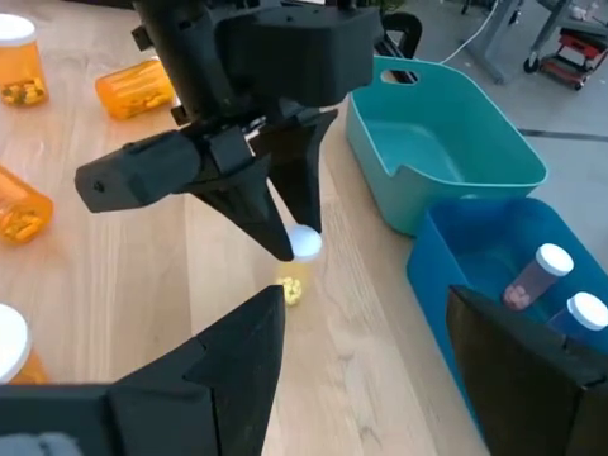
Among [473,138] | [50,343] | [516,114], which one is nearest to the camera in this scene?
[50,343]

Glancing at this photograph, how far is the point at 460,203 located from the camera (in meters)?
0.318

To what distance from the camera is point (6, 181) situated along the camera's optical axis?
0.285 m

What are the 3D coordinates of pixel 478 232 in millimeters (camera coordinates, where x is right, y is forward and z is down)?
(153, 351, 4)

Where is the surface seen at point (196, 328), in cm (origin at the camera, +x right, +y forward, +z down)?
(-7.1, 27.4, 6.7)

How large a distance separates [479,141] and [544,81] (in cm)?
331.3

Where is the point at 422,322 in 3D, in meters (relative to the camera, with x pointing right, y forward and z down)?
(0.092, 0.311, 0.073)

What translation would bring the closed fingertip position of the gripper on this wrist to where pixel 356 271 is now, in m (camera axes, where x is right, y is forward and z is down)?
(0.027, 0.224, 0.017)

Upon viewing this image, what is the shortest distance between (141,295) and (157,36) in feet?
0.548

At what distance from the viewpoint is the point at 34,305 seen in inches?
10.38

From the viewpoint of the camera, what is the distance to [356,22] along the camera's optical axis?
0.170 m

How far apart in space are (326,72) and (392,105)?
0.326m

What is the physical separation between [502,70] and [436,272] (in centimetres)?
329.0

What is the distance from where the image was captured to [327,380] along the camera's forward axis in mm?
266

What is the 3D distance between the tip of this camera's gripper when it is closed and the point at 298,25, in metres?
0.118

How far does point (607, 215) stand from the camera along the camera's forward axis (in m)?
1.993

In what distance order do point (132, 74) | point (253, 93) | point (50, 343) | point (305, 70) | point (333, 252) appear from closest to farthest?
point (305, 70) < point (253, 93) < point (50, 343) < point (333, 252) < point (132, 74)

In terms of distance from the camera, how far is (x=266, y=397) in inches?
3.39

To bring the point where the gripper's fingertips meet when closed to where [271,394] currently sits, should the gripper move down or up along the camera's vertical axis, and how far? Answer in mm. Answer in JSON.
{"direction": "down", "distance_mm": 18}

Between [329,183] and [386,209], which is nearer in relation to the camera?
[386,209]

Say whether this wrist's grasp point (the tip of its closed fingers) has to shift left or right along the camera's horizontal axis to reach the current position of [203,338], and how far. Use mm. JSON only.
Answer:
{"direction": "left", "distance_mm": 34}

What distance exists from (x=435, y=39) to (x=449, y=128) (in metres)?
3.111

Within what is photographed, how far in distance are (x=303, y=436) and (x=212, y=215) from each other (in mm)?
185

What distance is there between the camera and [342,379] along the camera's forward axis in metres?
0.268

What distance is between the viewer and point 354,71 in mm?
178

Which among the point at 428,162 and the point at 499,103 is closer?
the point at 428,162

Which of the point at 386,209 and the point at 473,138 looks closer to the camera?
the point at 386,209
